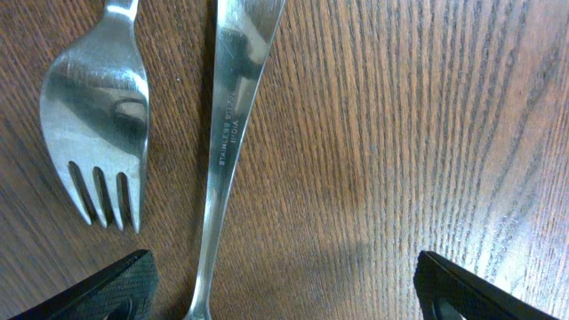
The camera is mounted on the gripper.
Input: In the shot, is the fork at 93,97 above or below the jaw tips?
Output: above
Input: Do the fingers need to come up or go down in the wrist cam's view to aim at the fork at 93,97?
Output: up
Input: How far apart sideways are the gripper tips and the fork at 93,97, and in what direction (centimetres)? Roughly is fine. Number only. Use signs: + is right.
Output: -5
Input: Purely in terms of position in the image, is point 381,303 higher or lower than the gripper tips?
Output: lower
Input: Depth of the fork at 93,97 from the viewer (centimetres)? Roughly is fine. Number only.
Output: 7
